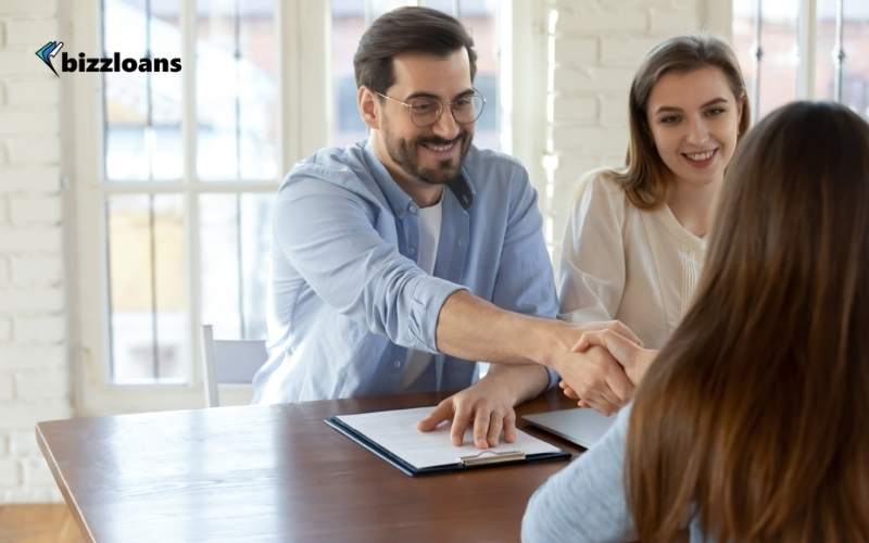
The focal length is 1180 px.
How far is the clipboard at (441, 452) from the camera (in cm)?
167.2
